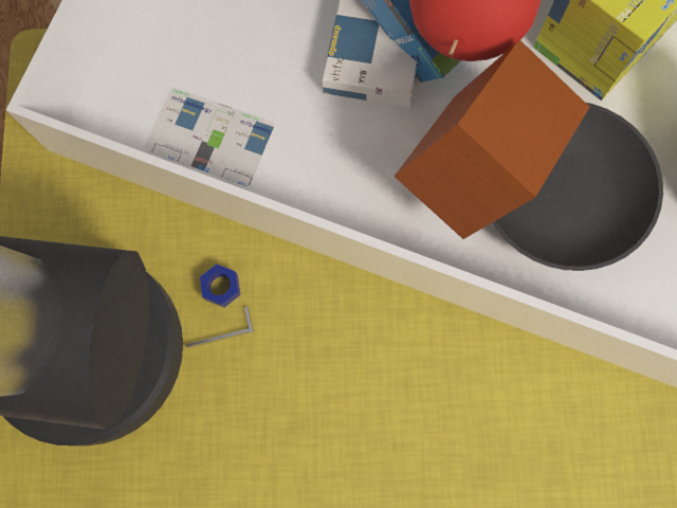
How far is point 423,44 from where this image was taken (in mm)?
555

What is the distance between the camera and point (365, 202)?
578 millimetres

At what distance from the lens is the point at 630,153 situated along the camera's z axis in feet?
1.852

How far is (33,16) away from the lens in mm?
1157

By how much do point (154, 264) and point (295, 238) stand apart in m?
0.107

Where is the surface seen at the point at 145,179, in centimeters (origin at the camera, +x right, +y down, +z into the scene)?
(-13.8, -5.3, 56.2)

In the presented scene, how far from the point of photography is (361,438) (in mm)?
542

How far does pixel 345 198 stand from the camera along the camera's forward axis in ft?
1.901

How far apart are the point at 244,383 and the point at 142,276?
0.397ft

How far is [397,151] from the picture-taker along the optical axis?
23.11 inches

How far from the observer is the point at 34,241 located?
1.438 feet

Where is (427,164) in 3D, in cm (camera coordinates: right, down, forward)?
(5.4, -5.5, 48.5)

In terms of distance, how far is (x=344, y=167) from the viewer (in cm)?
58.5

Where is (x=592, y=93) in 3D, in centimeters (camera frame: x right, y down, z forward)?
(18.8, -11.8, 59.2)
